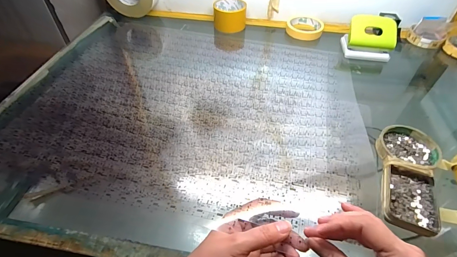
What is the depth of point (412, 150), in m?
0.390
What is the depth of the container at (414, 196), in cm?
34.3
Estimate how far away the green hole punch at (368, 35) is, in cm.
59.8
